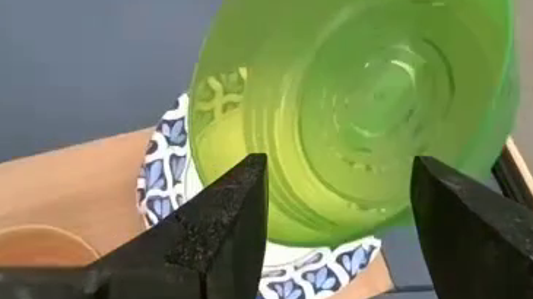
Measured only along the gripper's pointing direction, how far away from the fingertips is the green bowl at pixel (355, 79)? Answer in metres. The green bowl at pixel (355, 79) is 0.090 metres ahead.
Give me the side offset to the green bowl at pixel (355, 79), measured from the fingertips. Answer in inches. 0.5 inches to the right or so.
